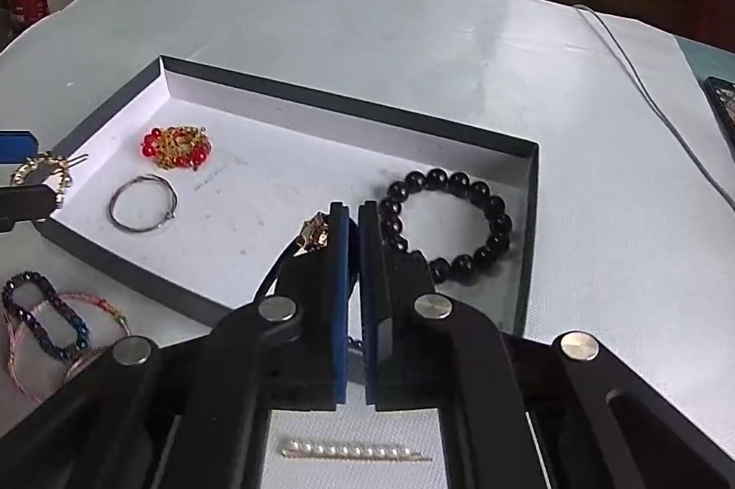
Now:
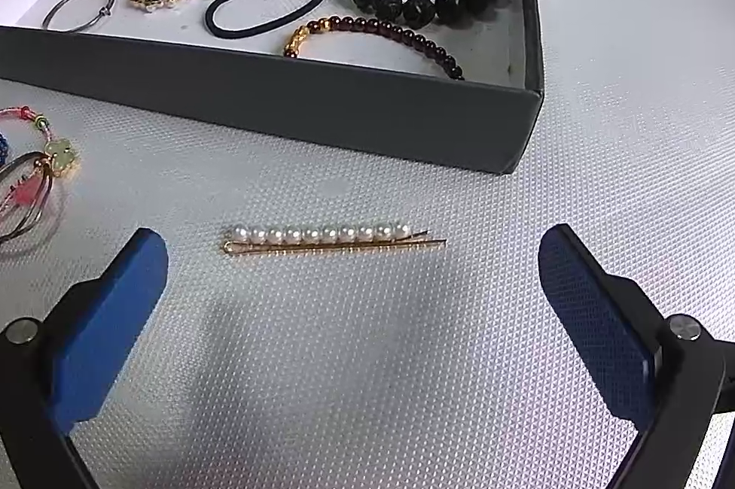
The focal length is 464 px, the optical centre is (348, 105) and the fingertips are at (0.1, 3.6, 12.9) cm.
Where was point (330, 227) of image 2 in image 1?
[355, 444]
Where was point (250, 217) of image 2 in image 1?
[299, 429]
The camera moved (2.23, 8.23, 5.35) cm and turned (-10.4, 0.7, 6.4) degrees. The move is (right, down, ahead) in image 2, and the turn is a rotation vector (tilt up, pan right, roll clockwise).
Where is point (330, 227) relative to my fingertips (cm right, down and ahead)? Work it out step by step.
Same point in image 1: (355, 444)
Lens distortion: too large to triangulate
Depth ≈ 14.4 cm
Right of the camera = (x - centre x) × depth / focal length = (330 - 348) × 14.4 / 464 = -0.6 cm
Down from the camera = (y - centre y) × depth / focal length = (227 - 105) × 14.4 / 464 = 3.8 cm
Offset = (right, down, depth) - fingertips = (-0.6, 3.8, 14.4) - (0.1, 3.6, 12.9) = (-0.7, 0.2, 1.5) cm
Between the fingers? maybe
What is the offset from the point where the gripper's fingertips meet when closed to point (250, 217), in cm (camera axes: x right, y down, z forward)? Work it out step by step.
Same point in image 1: (299, 429)
Lens distortion: too large to triangulate
Depth ≈ 14.7 cm
Right of the camera ≈ -3.2 cm
Down from the camera ≈ 3.7 cm
Offset = (right, down, depth) - fingertips = (-3.2, 3.7, 14.7) - (0.1, 3.6, 12.9) = (-3.3, 0.1, 1.8) cm
Between the fingers? no
